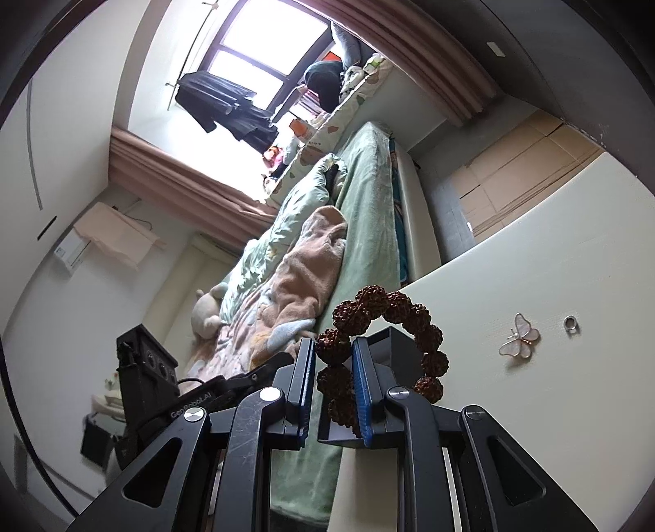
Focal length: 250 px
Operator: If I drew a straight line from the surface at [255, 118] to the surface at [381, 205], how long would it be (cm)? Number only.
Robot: 192.4
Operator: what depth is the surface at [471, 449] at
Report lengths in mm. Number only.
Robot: 49
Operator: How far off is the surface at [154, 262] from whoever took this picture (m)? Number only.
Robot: 2.028
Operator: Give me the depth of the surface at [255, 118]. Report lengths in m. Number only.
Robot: 1.881
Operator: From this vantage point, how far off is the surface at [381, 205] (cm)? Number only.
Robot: 70.4
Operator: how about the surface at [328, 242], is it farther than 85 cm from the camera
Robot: No.
